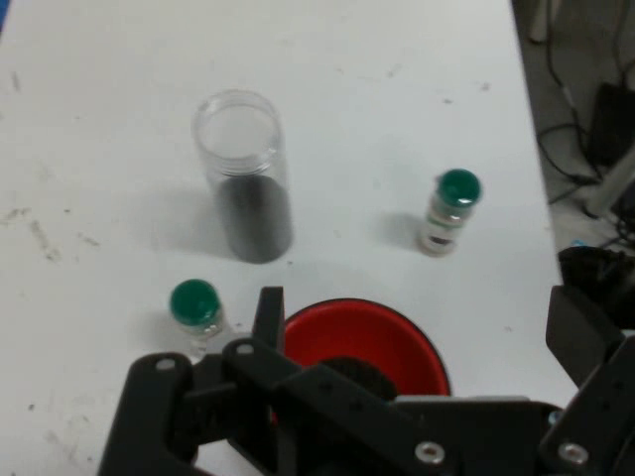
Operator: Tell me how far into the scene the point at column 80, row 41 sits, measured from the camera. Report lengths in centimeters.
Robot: ~69.2 centimeters
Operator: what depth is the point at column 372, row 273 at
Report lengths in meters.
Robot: ~0.568 meters
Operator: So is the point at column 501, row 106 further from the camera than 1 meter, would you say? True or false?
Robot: false
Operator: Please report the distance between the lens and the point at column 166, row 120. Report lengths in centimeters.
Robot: ~64.5 centimeters
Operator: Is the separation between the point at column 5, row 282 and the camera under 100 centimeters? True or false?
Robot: true
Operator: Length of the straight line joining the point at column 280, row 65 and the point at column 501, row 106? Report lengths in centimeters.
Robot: ~24.6 centimeters
